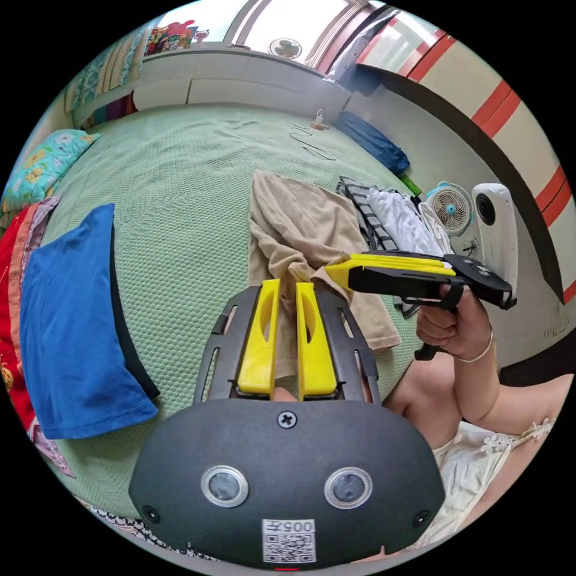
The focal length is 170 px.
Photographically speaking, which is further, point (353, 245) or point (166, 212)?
point (353, 245)

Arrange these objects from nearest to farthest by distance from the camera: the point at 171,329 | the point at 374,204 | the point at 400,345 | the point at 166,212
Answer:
the point at 171,329 < the point at 166,212 < the point at 400,345 < the point at 374,204

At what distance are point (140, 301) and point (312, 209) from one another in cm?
38.4

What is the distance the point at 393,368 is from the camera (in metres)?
0.312

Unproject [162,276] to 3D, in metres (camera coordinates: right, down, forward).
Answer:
(-0.192, -0.023, 0.209)

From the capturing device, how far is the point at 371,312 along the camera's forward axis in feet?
0.997

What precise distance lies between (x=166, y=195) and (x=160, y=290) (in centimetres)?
22.0

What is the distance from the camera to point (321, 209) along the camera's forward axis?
36.8 centimetres

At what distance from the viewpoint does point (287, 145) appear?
0.555m

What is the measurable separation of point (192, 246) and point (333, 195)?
1.215ft

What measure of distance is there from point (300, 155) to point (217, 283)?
2.011ft

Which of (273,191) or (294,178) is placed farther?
(294,178)

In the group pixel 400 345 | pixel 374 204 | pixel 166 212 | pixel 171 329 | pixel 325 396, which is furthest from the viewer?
pixel 374 204

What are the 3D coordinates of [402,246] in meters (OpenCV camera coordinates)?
(0.313, -0.127, 0.396)

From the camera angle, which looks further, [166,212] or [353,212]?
[353,212]

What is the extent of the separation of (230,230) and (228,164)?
261mm

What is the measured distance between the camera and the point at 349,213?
1.341 feet

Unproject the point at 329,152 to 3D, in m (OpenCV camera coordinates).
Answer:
(0.201, -0.711, 0.669)

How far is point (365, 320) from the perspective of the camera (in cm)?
29.4

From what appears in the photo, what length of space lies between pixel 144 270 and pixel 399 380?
576 millimetres

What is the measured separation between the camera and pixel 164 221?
0.240m

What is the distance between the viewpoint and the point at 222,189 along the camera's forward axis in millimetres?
314

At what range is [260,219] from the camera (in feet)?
0.954
